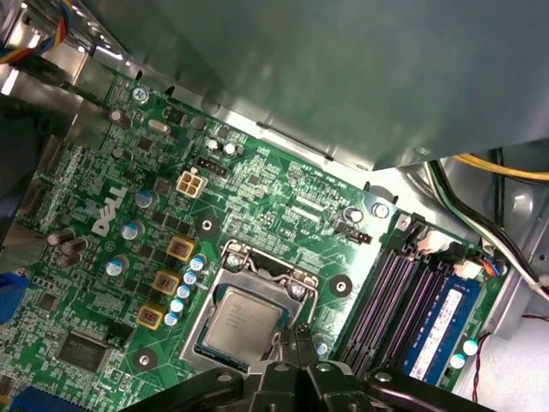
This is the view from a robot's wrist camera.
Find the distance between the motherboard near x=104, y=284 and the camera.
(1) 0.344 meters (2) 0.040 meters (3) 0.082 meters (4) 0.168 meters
4
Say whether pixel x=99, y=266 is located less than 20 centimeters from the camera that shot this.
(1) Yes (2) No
1
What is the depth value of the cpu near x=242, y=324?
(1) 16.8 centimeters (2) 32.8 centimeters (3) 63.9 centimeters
1
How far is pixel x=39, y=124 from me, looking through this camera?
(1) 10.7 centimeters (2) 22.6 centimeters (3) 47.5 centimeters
1
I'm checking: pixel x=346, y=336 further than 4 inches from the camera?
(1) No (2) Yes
2
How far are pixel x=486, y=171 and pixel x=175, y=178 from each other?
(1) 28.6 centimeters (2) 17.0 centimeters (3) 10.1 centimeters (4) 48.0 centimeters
2
